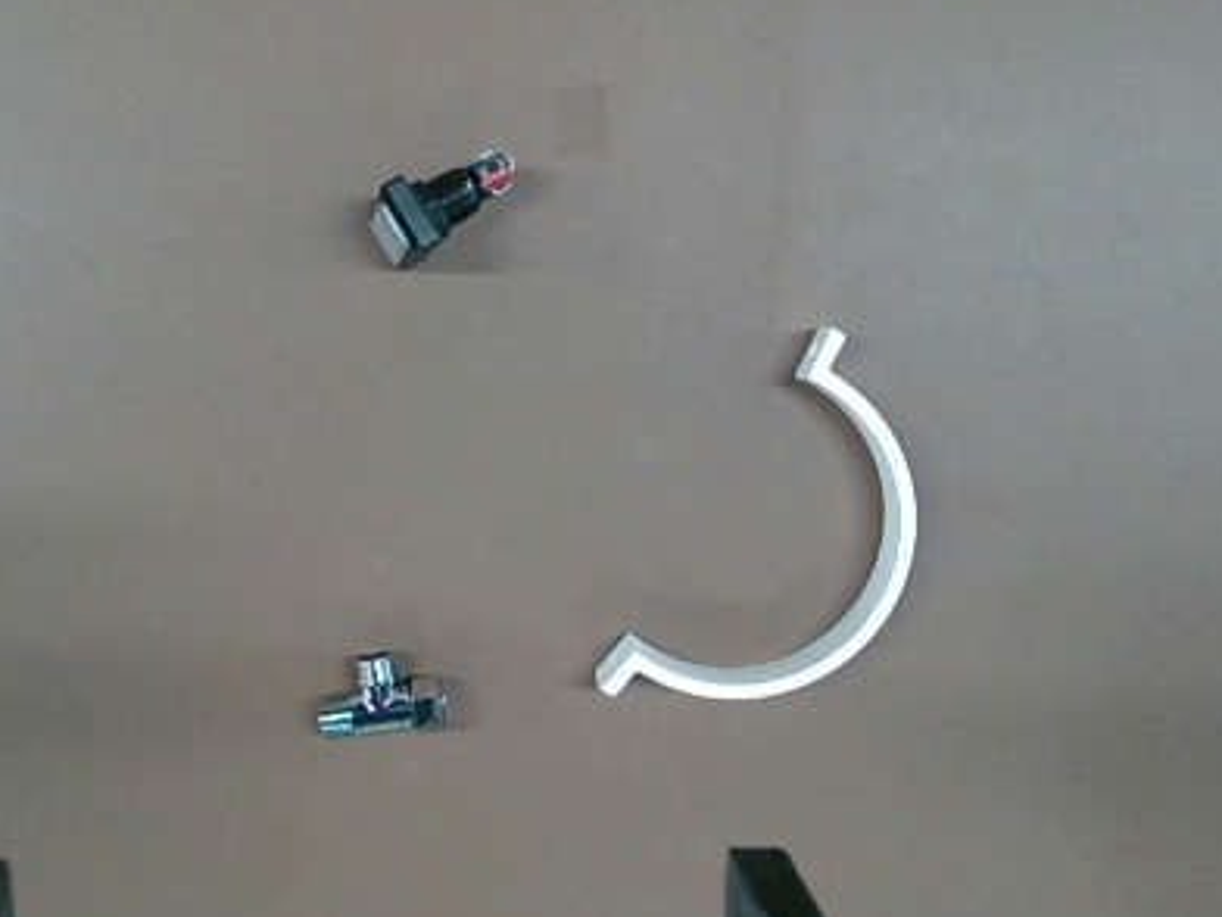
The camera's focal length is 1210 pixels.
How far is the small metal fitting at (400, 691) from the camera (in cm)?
58.3
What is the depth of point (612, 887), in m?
0.580
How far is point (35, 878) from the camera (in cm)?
58.6
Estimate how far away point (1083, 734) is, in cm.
56.9
